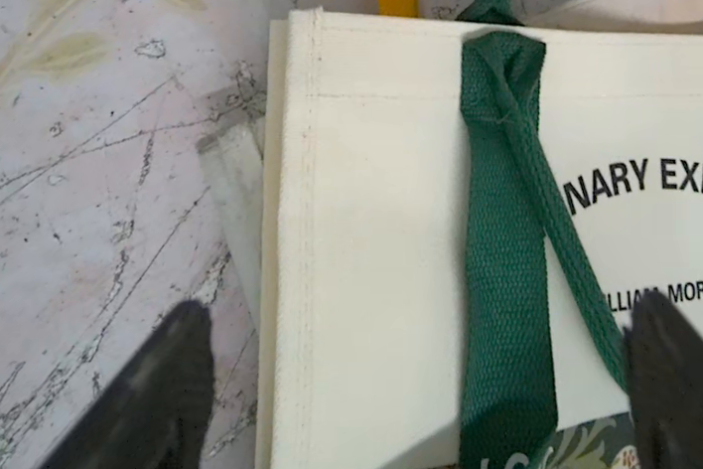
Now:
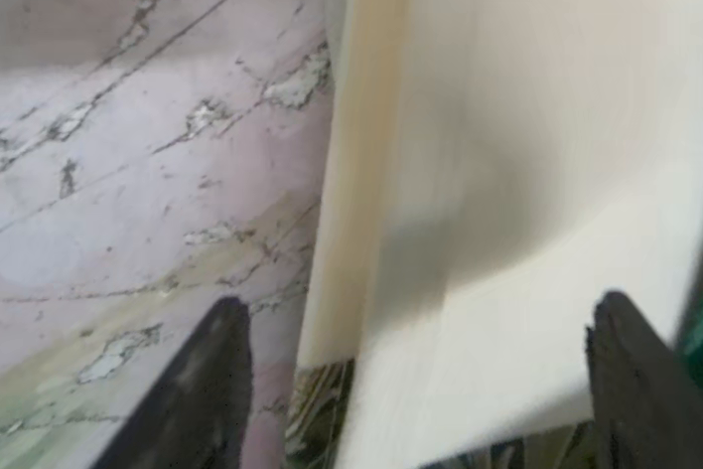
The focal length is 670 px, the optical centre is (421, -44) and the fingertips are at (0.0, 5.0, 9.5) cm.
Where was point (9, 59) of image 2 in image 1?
[57, 321]
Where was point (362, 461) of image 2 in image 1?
out of view
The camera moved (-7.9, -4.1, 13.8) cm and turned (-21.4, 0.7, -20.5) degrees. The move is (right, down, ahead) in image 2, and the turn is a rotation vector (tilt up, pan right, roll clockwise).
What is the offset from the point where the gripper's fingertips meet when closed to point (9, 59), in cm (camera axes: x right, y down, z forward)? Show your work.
Match in image 1: (57, 321)
Lens distortion: small, but non-square pixels can throw off triangulation
Depth: about 11.7 cm
Right of the camera = (x - centre x) * depth / focal length = (9 - 421) * 11.7 / 670 = -7.2 cm
Down from the camera = (y - centre y) * depth / focal length = (59 - (-44)) * 11.7 / 670 = 1.8 cm
Offset = (right, down, depth) - fingertips = (-7.2, 1.8, 11.7) - (0.0, 5.0, 9.5) = (-7.2, -3.2, 2.2) cm
Between the fingers? no
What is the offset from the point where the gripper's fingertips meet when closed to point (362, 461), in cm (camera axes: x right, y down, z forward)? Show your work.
Match in image 1: out of view, so can't triangulate
Depth: about 10.9 cm
Right of the camera: about -1.0 cm
Down from the camera: about 7.7 cm
Offset = (right, down, depth) - fingertips = (-1.0, 7.7, 10.9) - (0.0, 5.0, 9.5) = (-1.0, 2.7, 1.4) cm
Between the fingers? no
